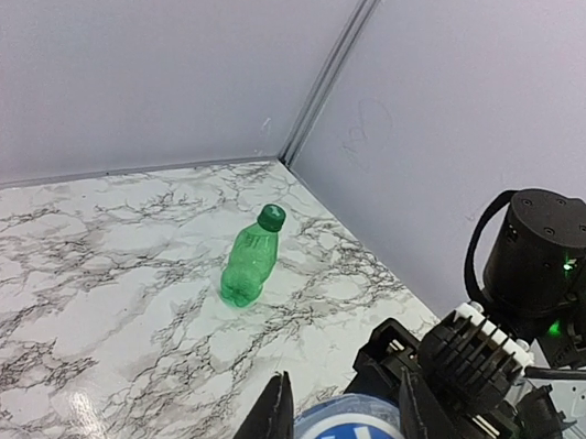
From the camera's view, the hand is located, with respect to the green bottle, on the right.
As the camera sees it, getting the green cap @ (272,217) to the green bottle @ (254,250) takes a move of 3 cm left, 4 cm down and 2 cm forward.
